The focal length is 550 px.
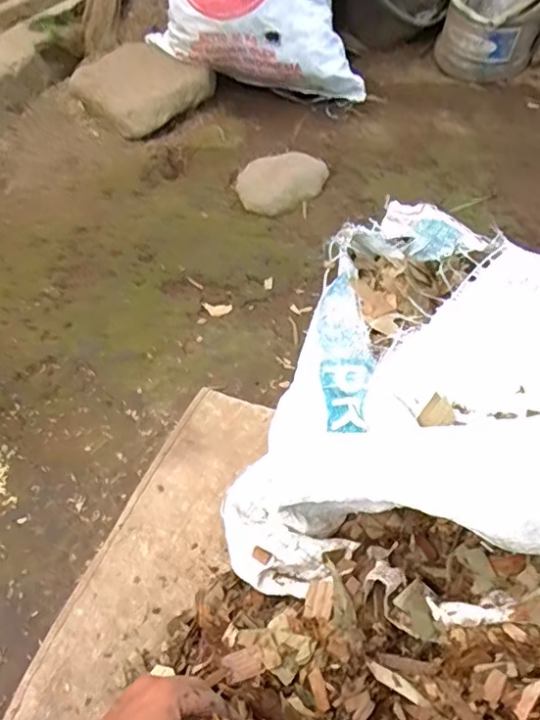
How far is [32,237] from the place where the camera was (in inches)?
42.12

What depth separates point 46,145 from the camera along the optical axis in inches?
49.07

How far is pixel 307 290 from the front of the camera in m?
0.996

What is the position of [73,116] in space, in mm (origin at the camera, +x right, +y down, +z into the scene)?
(-439, -528, 1287)

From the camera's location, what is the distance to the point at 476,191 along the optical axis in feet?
3.993

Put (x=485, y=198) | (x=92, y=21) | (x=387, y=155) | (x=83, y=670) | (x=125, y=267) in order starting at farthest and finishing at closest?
(x=92, y=21) > (x=387, y=155) > (x=485, y=198) > (x=125, y=267) > (x=83, y=670)

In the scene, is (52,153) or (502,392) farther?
(52,153)

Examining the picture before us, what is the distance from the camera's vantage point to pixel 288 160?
123.7 centimetres

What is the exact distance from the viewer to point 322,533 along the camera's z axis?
598 mm

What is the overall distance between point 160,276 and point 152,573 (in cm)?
55.1

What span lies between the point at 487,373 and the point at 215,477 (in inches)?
13.75

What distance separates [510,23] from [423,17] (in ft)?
0.649

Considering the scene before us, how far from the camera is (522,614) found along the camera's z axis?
18.11 inches

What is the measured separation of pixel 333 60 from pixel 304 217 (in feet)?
1.512

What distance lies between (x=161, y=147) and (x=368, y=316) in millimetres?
811

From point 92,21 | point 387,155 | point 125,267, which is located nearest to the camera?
point 125,267

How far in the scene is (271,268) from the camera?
101.7cm

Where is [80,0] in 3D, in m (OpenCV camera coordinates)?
(-0.458, -0.843, 1.436)

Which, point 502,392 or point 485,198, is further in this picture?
point 485,198

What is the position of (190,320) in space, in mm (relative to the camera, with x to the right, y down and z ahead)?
(-134, -60, 934)

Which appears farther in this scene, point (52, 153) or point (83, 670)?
point (52, 153)

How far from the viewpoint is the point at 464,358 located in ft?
1.979

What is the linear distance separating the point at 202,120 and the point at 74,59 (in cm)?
35.9
